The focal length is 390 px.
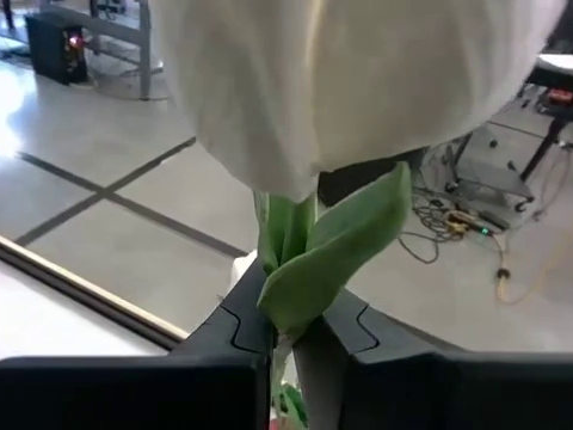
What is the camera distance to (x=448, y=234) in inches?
100.32

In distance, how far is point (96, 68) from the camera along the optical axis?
352.9cm

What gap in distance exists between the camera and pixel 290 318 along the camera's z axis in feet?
0.261

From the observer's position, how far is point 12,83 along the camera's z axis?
3.082 meters

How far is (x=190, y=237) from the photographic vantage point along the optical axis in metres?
2.039

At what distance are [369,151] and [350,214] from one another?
13 mm

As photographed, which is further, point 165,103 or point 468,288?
point 165,103

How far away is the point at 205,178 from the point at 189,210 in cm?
37.1

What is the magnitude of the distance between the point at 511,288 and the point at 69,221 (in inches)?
95.35

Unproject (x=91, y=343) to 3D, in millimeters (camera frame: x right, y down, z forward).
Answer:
(-281, 185, 532)

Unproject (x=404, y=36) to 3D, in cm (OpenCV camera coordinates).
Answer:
(2.0, -3.0, 6.7)

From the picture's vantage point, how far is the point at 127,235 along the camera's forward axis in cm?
193.8

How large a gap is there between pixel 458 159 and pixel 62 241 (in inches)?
111.75

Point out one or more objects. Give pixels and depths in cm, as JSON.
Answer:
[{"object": "white tulip", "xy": [350, 83], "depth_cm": 7.0}]

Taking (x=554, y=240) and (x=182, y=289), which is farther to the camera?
(x=554, y=240)

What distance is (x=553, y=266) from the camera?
8.143 ft

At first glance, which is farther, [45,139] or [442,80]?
[45,139]

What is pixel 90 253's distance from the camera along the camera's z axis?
1788 millimetres
